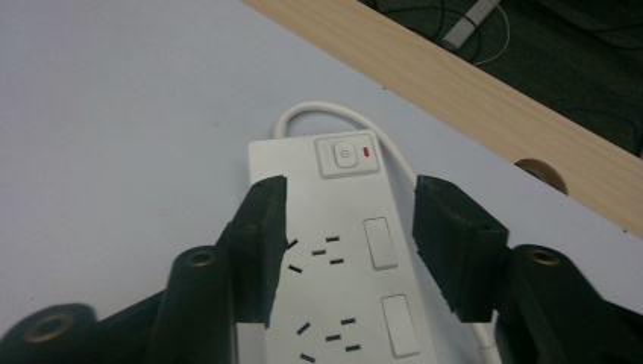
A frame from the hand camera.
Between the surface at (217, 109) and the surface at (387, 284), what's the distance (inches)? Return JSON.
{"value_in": 6.7}
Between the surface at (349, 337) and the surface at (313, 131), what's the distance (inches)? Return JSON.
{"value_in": 5.5}
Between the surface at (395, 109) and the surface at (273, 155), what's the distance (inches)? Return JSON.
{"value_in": 4.3}
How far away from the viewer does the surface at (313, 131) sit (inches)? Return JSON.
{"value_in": 9.6}
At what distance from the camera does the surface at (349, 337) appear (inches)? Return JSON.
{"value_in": 6.5}
